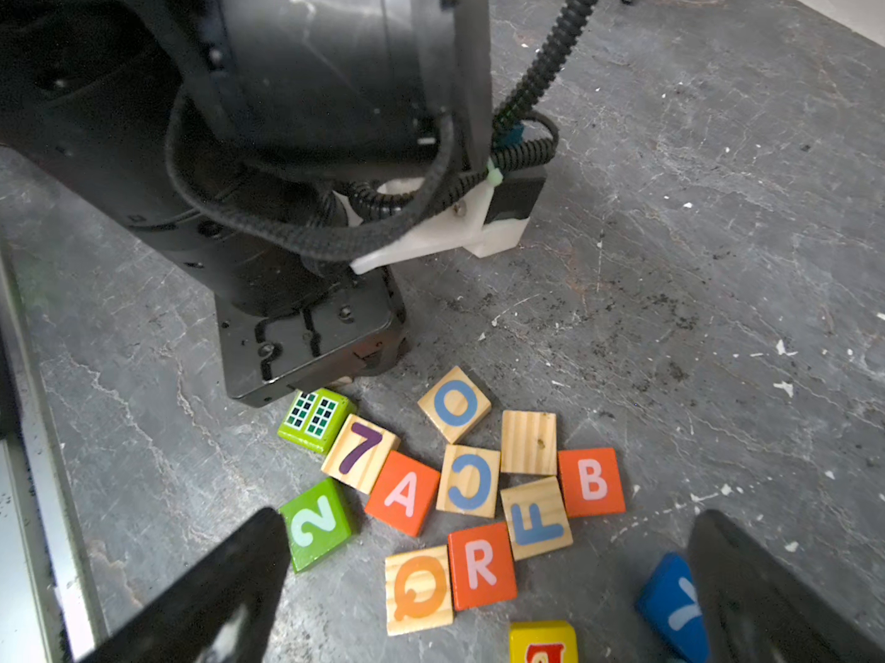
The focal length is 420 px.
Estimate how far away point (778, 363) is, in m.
0.26
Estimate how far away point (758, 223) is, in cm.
30.9
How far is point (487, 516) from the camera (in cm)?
21.0
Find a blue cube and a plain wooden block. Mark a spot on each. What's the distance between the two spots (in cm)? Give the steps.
Blue cube: at (666, 604), depth ≈ 19.3 cm
Plain wooden block: at (527, 430), depth ≈ 22.9 cm
Difference across the image ≈ 8.7 cm
Depth difference = 22.9 - 19.3 = 3.6 cm
Straight-line distance = sqrt(difference across the image^2 + depth difference^2) = sqrt(8.7^2 + 3.6^2) = 9.4 cm
